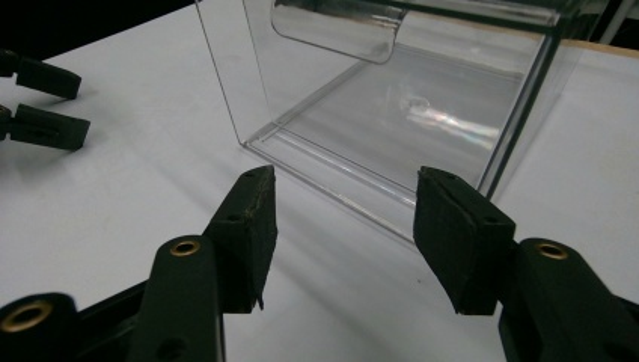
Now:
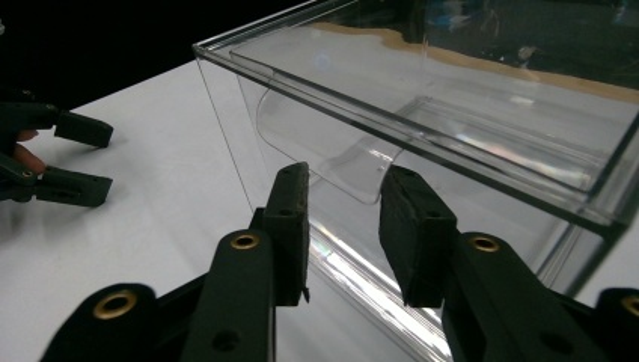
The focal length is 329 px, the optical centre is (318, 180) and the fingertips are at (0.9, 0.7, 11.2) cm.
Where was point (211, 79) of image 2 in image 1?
out of view
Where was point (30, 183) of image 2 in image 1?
[4, 120]
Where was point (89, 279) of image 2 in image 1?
[79, 211]
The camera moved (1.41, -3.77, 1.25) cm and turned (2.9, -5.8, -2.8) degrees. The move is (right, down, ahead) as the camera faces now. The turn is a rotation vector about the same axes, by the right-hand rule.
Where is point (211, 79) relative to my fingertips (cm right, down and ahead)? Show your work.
Same point in image 1: out of view, so can't triangulate
Estimated depth ≈ 14.5 cm
Right of the camera = (x − centre x) × depth ÷ focal length = (211 − 318) × 14.5 ÷ 329 = -4.7 cm
Down from the camera = (y − centre y) × depth ÷ focal length = (79 − 180) × 14.5 ÷ 329 = -4.5 cm
Offset = (right, down, depth) − fingertips = (-4.7, -4.5, 14.5) − (0.9, 0.7, 11.2) = (-5.6, -5.2, 3.3) cm
Would closing now pinch that exact spot? no
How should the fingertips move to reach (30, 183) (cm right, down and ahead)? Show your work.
Same point in image 1: (4, 120)
Lens distortion: small
Corrected for the turn = (4, 120) rotated by (-2.9, 5.8, 2.8) degrees = (67, 128)
Shift in y = 128 − 183 = -55 px
Pixels from centre = 128 − 180 = -52 px
Depth = (focal length × move down − pixels from centre × move ahead) ÷ shift = (329 × (-3.77) − (-52) × 1.25) ÷ (-55) = (-1240.33 − (-65)) ÷ (-55) = -1175.33 ÷ (-55) = 21.4 cm
Right of the camera ≈ -18.9 cm
Down from the camera ≈ 0.2 cm
Offset = (right, down, depth) − fingertips = (-18.9, 0.2, 21.4) − (0.9, 0.7, 11.2) = (-19.8, -0.5, 10.2) cm
Would closing now pinch that exact spot? no
